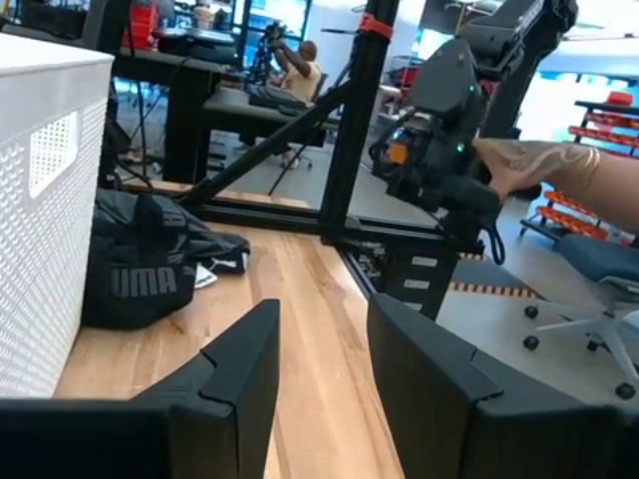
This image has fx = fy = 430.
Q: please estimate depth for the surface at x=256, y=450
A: The z-distance from the camera to the surface at x=256, y=450 is 7.2 centimeters.
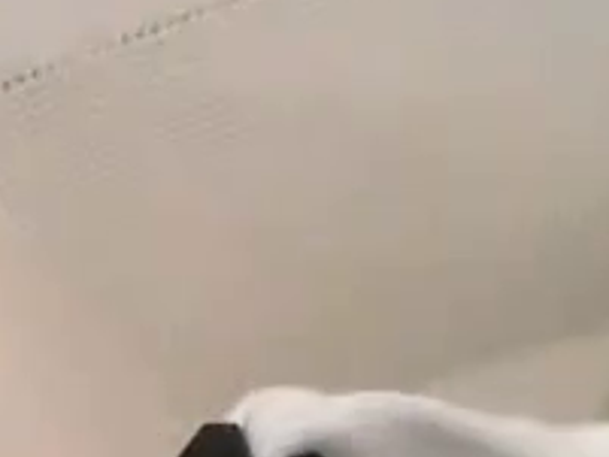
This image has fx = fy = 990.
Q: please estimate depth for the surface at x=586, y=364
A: The z-distance from the camera to the surface at x=586, y=364 is 36.2 centimeters.
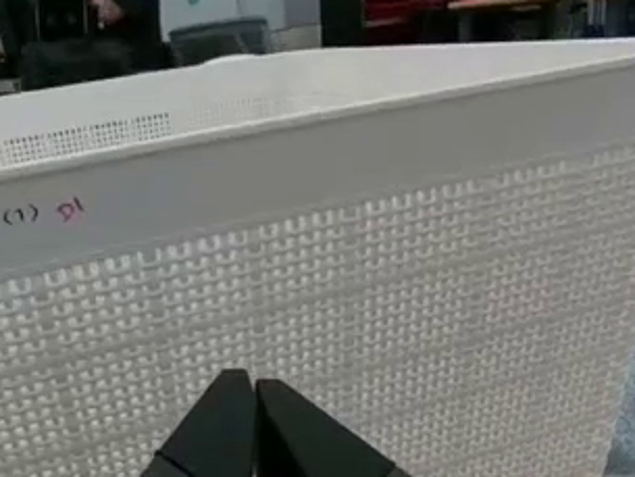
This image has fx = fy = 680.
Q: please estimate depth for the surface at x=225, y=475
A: The z-distance from the camera to the surface at x=225, y=475 is 6.9 centimeters.
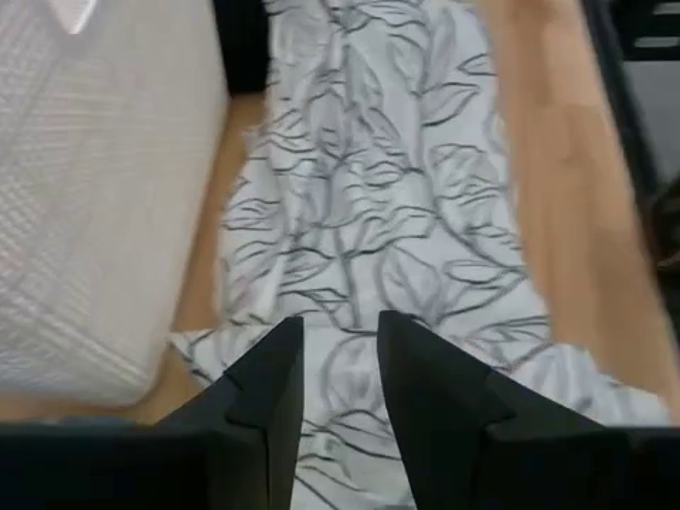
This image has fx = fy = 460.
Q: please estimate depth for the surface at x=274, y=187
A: The z-distance from the camera to the surface at x=274, y=187 is 29.0 centimeters.
